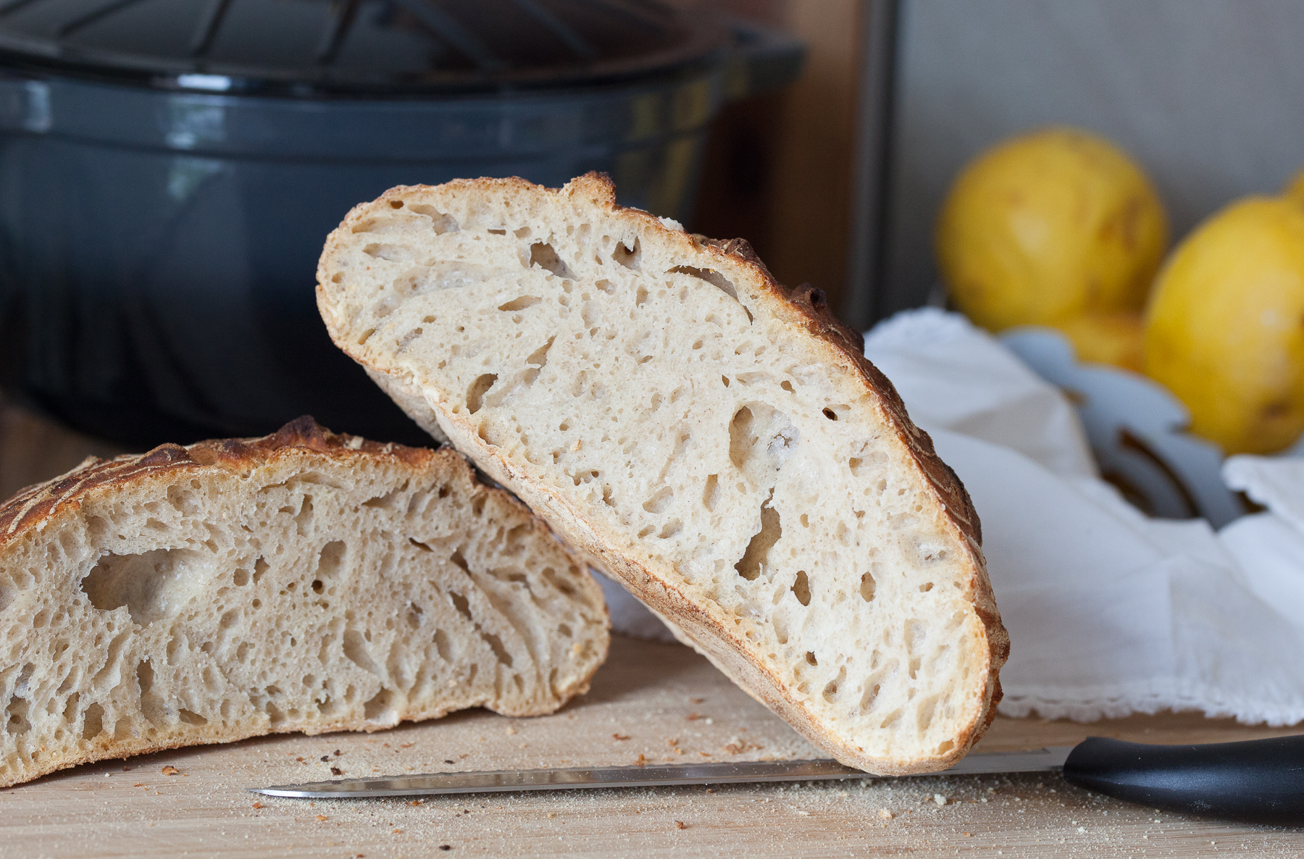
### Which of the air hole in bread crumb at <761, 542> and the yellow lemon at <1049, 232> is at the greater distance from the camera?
the yellow lemon

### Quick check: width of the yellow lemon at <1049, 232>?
6.9 cm

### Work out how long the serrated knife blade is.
18.9 cm

